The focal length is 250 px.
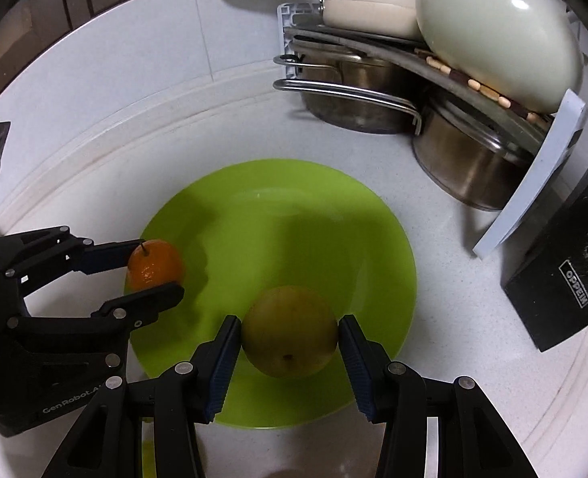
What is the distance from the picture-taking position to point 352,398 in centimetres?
11.3

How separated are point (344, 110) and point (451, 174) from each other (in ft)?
0.494

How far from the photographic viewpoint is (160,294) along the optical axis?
4.87 inches

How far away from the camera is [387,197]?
226 millimetres

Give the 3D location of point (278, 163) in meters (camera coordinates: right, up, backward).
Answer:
(-0.014, 0.072, -0.229)

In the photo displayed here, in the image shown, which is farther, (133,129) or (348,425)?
(133,129)

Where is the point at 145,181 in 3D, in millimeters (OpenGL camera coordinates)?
(-183, 74, -264)

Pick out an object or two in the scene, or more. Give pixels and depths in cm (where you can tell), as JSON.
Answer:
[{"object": "black knife block", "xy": [560, 267]}, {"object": "mandarin", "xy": [156, 265], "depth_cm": 13.8}, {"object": "yellow-green round fruit", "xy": [289, 331], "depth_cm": 9.6}, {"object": "green plate", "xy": [286, 218], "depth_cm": 20.8}]

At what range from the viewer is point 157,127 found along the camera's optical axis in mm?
343

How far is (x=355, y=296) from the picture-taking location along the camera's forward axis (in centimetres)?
16.1

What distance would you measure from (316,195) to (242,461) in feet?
0.701

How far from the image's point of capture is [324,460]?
10.5 centimetres

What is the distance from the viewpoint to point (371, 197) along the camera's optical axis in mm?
198

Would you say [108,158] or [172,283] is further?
[108,158]

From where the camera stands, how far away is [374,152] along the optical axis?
27.1 cm

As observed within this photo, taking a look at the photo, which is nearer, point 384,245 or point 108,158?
point 384,245

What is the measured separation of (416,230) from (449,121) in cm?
11.2

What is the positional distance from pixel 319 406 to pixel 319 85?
29.0cm
